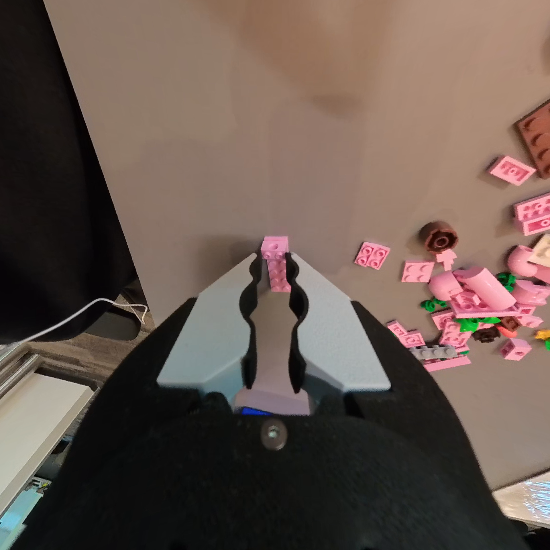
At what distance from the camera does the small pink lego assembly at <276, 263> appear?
Approximately 0.157m
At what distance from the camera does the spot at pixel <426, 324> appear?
Approximately 0.181m
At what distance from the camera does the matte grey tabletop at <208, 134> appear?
Approximately 0.125m
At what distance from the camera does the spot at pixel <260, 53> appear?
Approximately 0.101m
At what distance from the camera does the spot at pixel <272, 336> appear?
Approximately 0.228m
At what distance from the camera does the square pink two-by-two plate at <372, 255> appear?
Approximately 0.149m
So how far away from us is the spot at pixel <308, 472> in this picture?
Approximately 0.044m
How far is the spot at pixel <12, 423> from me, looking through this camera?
Approximately 2.124m
